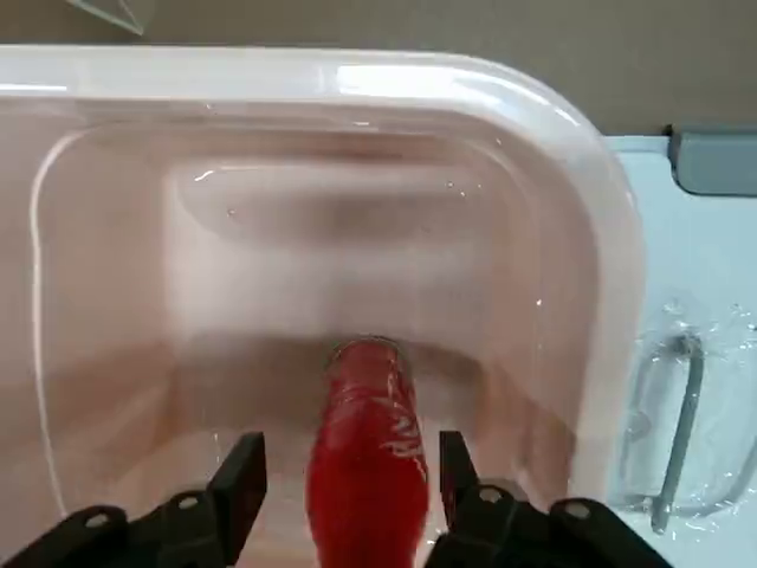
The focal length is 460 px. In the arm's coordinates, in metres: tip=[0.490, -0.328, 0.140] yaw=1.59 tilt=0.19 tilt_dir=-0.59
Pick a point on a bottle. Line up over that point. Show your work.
Bottle: pixel (364, 460)
Where the gripper would land: (354, 446)
Error right in the picture ≈ 0.008 m
Error up in the picture ≈ 0.018 m, after correcting for the viewing angle (in raw pixels, the point is below the landing spot)
Picture right, in the arm's axes = (cos(yaw), sin(yaw)) = (cos(1.59), sin(1.59)) = (-0.019, 1.000)
Picture up, in the arm's axes = (-sin(yaw), cos(yaw)) = (-1.000, -0.019)
Move = error right × picture right + error up × picture up = 0.008 × (-0.019, 1.000) + 0.018 × (-1.000, -0.019) = (-0.018, 0.008) m
New position = tip + move = (0.490, -0.328) + (-0.018, 0.008) = (0.472, -0.320) m
Distance to move = √((-0.018)² + 0.008²) = 0.01970 m
Lined up already (within 0.02 m)? 0.01970 < 0.02, so yes
